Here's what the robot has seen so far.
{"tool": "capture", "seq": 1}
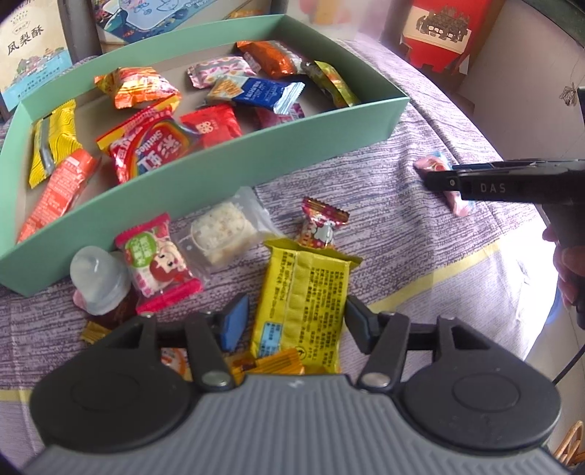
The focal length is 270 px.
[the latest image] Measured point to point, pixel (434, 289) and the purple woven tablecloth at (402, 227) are 2.3 inches apart.
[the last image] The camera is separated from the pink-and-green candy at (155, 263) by 5.8 inches.
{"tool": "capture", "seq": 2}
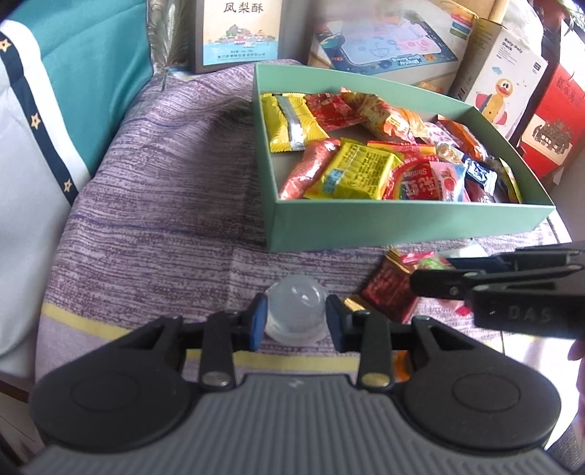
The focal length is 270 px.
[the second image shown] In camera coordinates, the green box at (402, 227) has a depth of 8.0 inches.
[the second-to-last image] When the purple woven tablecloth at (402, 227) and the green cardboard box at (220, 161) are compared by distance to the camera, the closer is the green cardboard box.
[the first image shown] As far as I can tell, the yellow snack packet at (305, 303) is 5.7 inches from the camera.
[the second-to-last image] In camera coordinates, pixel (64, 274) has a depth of 5.9 inches.
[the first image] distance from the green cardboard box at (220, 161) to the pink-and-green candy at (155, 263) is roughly 2.9 inches
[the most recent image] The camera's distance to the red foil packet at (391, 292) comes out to 7.4 inches.
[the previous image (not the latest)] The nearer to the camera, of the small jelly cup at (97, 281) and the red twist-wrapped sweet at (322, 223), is the small jelly cup.
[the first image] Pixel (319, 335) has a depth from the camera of 5.4 inches.
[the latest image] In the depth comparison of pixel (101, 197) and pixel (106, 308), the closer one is pixel (106, 308).
